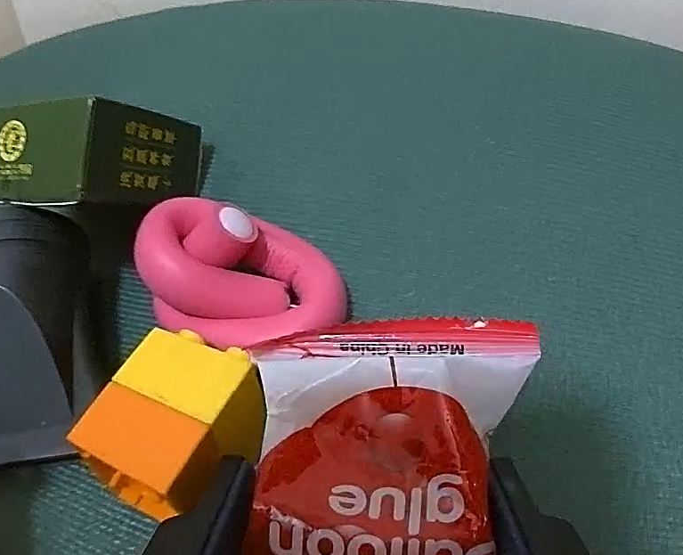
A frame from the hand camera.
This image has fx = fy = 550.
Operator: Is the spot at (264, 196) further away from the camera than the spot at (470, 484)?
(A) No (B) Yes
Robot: (B) Yes
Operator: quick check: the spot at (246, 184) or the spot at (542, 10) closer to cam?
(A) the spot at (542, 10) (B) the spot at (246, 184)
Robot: (B) the spot at (246, 184)
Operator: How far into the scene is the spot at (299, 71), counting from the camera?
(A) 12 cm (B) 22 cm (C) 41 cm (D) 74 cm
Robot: (B) 22 cm
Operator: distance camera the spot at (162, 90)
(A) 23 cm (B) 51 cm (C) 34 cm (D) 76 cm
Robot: (A) 23 cm
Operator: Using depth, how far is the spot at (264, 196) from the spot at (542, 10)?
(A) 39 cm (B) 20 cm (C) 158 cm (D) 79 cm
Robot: (A) 39 cm
